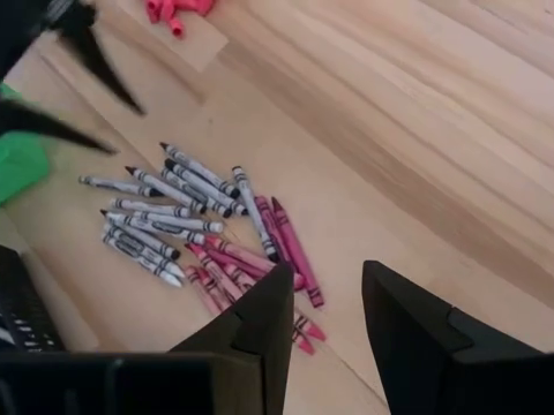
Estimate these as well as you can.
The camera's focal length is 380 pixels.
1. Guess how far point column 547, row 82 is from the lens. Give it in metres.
0.263 metres
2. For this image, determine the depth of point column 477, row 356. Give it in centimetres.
5.4 centimetres
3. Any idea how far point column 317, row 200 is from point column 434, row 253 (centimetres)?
9.5 centimetres
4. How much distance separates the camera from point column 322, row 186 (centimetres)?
29.7 centimetres
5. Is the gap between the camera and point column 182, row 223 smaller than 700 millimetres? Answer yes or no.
Yes
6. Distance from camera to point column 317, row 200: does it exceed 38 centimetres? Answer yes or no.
No
